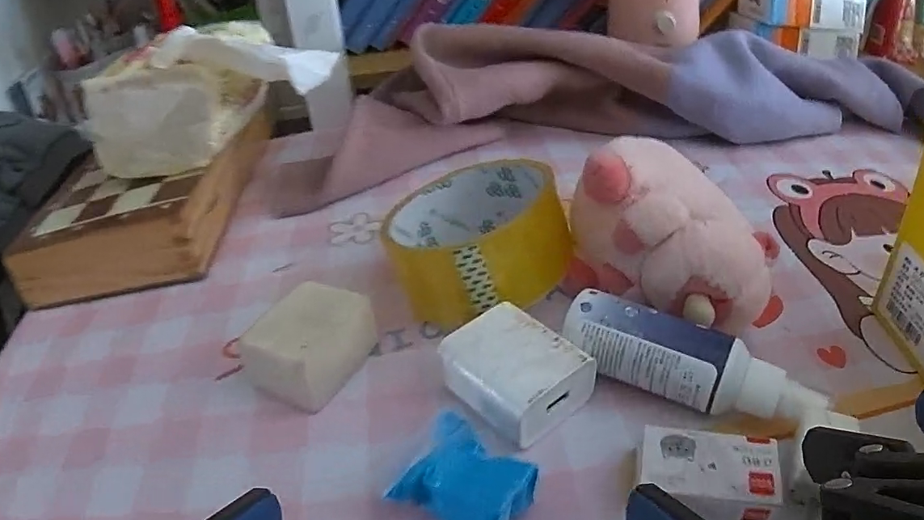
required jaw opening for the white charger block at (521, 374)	0.058 meters
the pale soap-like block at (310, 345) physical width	0.062 meters
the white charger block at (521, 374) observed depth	0.236 meters
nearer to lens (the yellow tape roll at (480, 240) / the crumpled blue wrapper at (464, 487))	the crumpled blue wrapper
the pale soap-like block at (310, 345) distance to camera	0.251 meters
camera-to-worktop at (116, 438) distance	0.257 meters
